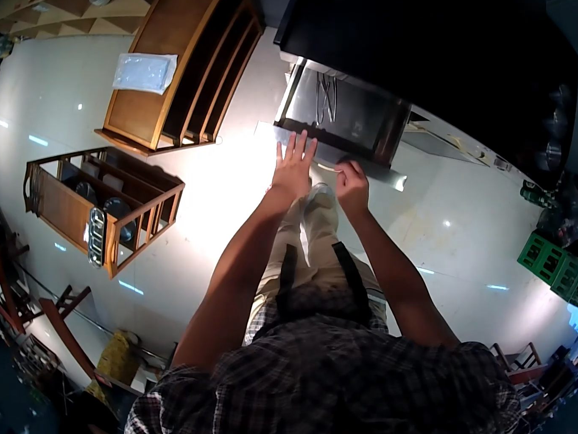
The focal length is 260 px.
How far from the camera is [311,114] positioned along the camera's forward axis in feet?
2.215

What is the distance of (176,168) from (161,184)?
0.177 metres

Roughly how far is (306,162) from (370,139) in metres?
0.258

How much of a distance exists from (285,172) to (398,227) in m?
1.067

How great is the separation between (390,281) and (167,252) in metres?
1.481

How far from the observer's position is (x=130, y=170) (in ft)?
4.235

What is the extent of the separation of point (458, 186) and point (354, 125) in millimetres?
1119

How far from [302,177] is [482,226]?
1.679 metres

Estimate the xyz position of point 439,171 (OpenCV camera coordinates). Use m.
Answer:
(0.885, -0.262, 1.330)

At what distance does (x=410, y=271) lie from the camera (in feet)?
1.405

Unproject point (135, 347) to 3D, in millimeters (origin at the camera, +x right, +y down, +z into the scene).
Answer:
(-1350, 1142, 1763)

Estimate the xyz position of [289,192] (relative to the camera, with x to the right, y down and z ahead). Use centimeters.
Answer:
(0.1, -4.8, 52.2)

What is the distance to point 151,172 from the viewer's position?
51.92 inches

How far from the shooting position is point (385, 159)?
0.698 meters

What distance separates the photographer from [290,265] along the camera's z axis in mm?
582

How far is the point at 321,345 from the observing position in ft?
0.832

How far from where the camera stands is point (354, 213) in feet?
1.749

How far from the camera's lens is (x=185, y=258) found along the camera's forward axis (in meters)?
1.550
